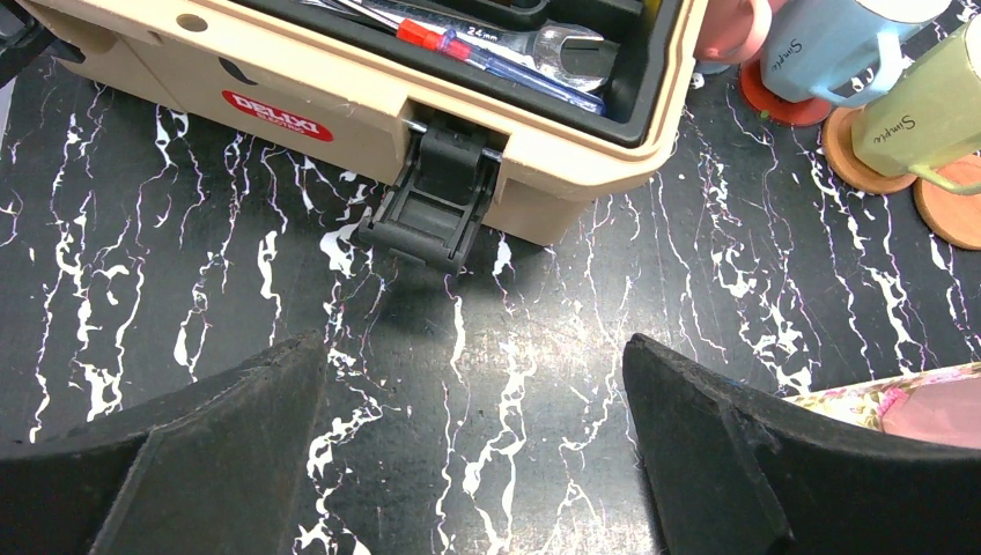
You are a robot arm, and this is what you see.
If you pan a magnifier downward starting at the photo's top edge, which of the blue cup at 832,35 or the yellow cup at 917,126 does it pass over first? the blue cup
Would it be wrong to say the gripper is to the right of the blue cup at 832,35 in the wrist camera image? yes
